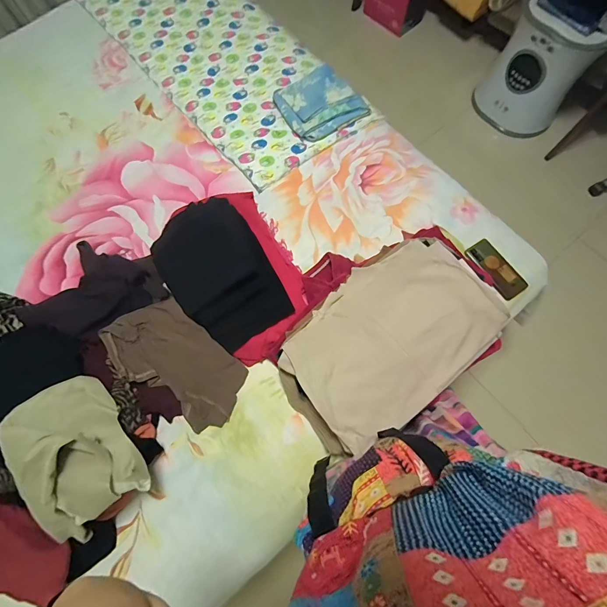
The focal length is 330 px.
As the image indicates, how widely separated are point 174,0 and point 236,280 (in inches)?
43.17

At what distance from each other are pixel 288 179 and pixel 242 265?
332 mm

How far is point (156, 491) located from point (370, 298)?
0.611m

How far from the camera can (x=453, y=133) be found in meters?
1.687

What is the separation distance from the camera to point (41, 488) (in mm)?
548

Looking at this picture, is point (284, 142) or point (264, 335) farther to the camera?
point (284, 142)

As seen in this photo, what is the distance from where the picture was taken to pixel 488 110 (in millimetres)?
1607

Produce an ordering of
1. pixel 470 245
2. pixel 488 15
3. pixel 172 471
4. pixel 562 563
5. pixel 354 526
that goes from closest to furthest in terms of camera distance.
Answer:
pixel 562 563 < pixel 354 526 < pixel 172 471 < pixel 470 245 < pixel 488 15

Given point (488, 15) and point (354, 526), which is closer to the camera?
point (354, 526)

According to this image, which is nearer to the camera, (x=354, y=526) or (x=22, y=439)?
(x=354, y=526)

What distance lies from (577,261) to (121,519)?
2012mm

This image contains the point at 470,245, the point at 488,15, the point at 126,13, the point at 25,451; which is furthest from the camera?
the point at 488,15

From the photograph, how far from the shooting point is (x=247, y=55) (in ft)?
3.433

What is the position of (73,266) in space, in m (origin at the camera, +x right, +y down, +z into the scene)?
(-0.595, -0.095, 0.851)

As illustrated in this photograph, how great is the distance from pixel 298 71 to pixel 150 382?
100.6 cm

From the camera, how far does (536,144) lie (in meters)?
1.549

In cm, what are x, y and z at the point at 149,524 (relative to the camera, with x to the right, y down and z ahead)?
(-31.9, 45.7, 68.3)

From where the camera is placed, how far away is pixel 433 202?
2.933 ft

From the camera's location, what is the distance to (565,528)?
217 millimetres

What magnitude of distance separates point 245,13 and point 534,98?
1249mm

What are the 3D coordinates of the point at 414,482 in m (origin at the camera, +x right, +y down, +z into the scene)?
(0.131, 0.211, 0.388)

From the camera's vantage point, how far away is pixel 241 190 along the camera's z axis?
898 millimetres

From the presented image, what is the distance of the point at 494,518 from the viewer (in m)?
0.264
